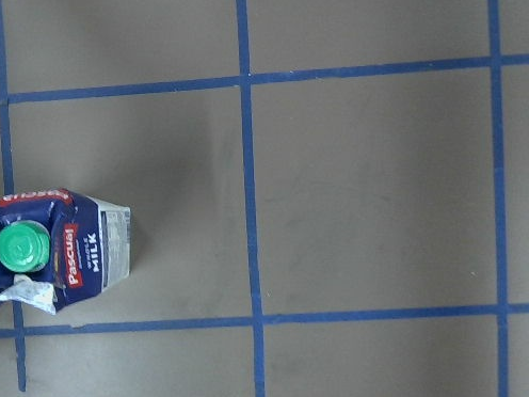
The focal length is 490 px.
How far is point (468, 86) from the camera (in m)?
0.47
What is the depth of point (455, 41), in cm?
46.7
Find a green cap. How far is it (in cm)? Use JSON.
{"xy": [22, 244], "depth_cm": 30.6}
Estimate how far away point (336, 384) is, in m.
0.50
